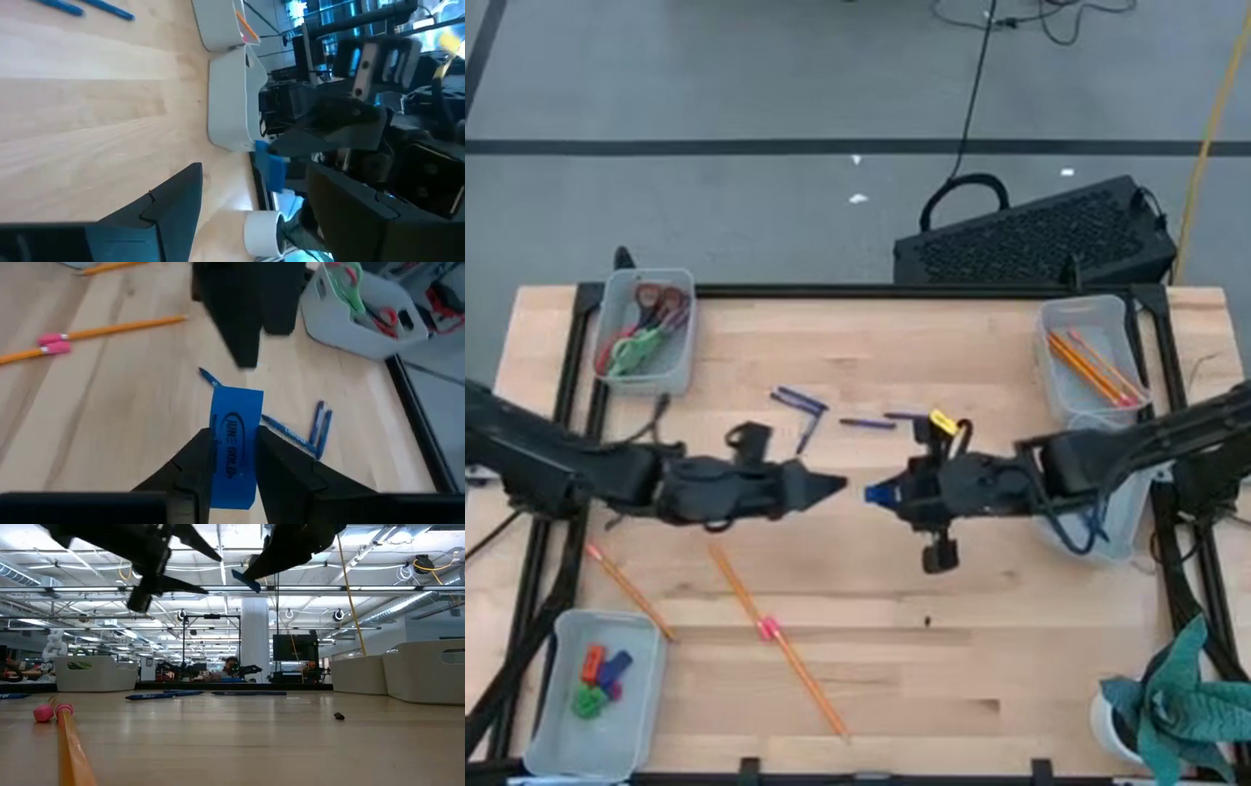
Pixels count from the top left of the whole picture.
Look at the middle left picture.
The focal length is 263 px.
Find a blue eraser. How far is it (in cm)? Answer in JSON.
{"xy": [234, 444], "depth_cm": 10.4}
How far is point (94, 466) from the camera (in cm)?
24.6
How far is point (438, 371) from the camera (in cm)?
233.1
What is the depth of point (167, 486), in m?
0.060
